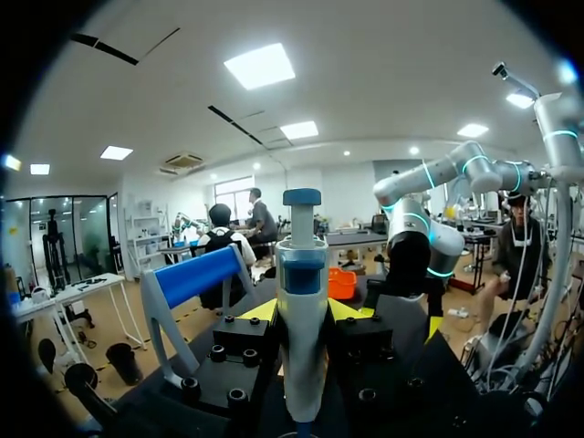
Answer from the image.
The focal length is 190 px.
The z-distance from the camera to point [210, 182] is 5.76 m.
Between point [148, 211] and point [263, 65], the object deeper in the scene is point [148, 211].
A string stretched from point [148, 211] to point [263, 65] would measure 4.15 m.
